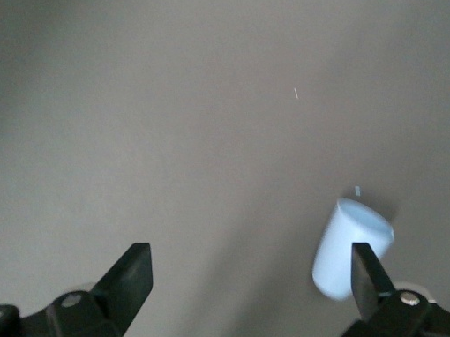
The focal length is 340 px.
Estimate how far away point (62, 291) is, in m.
0.469
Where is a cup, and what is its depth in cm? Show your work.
Position in the image: (354, 223)
Edge pixels: (332, 299), (370, 208)
Span in the image = √((370 − 332)² + (299 − 208)²) = 99 px
Physical span ≈ 13.4 cm
Depth = focal length × physical span ÷ span in the image = 340 × 13.4 ÷ 99 = 46.0 cm
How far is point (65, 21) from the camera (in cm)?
41.5
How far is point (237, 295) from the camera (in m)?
0.486
